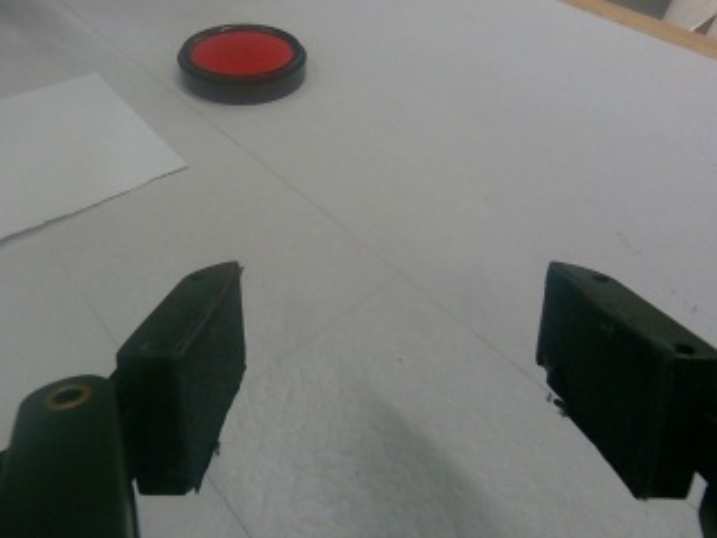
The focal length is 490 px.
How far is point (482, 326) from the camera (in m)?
0.168
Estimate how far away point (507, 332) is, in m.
0.166
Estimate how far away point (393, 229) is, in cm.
19.7
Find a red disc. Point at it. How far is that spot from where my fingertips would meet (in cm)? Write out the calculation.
Where the fingertips would meet: at (387, 297), depth ≈ 11.2 cm
Red disc: at (238, 52), depth ≈ 26.5 cm
Ahead = object depth − fingertip depth = 26.5 − 11.2 = 15.3 cm
Right of the fingertips ≈ -6.9 cm
Down from the fingertips ≈ -12.4 cm
Straight-line distance = √(ahead² + right² + down²) = √(15.3² + (-6.9)² + (-12.4)²) = 20.9 cm
